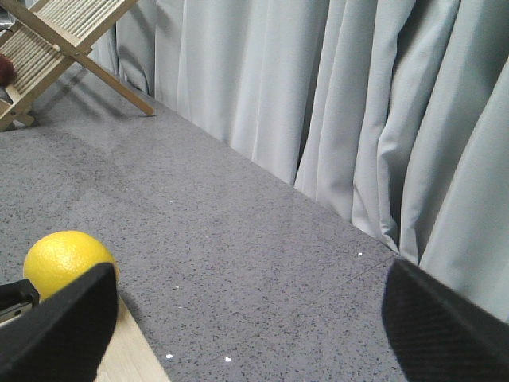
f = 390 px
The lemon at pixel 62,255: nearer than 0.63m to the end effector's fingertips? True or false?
true
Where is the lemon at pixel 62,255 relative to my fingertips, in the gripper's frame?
left by 0.156m; down by 0.095m; forward by 0.180m
